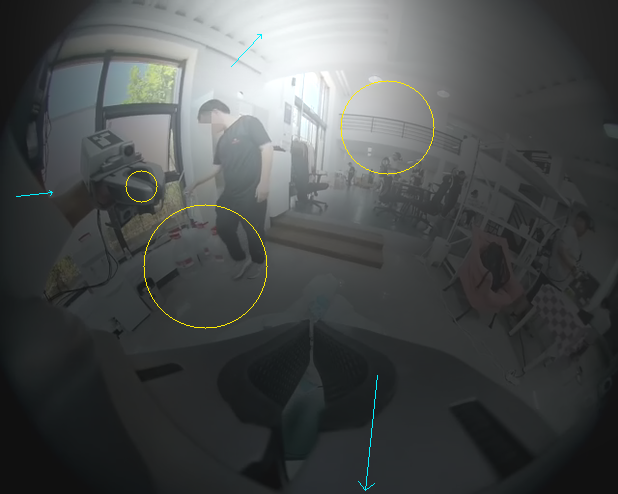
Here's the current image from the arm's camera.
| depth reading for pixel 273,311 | 1.25 metres |
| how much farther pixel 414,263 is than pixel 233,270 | 0.47 metres |
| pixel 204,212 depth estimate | 1.53 metres |
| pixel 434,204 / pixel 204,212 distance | 4.02 metres |
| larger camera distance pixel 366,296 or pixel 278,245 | pixel 278,245 |
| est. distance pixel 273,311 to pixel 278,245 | 1.18 metres |
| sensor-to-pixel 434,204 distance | 2.48 metres |
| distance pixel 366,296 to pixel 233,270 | 1.57 metres |
